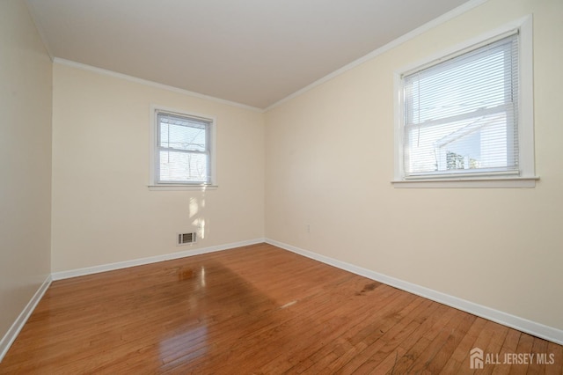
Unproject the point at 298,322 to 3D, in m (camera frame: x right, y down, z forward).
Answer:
(0.14, 1.11, 1.79)

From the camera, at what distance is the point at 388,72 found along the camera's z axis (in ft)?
8.15

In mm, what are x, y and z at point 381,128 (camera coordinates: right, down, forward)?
(1162, -691, 2543)

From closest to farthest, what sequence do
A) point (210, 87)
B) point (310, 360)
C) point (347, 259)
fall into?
point (310, 360) < point (347, 259) < point (210, 87)

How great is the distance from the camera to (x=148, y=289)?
2412 millimetres

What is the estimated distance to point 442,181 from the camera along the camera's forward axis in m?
2.07

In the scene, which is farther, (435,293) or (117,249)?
(117,249)

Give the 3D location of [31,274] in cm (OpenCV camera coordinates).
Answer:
(-230, 80, 201)

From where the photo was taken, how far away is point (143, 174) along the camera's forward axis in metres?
3.23

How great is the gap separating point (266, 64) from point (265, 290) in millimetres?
2771

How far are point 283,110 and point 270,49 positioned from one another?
148cm

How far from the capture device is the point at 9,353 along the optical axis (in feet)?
4.80

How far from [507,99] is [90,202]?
4542 mm

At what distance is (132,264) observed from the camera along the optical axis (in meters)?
3.10

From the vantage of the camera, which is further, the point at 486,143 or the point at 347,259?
the point at 347,259

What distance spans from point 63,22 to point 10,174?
62.8 inches

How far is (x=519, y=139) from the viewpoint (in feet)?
5.55

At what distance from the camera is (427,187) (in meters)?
2.19

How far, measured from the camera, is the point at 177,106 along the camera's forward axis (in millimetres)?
3510

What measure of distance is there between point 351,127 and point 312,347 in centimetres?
244

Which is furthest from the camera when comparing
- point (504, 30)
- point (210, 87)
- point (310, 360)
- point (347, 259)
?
point (210, 87)

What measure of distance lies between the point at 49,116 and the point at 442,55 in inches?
168

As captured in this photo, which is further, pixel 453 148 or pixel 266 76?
pixel 266 76
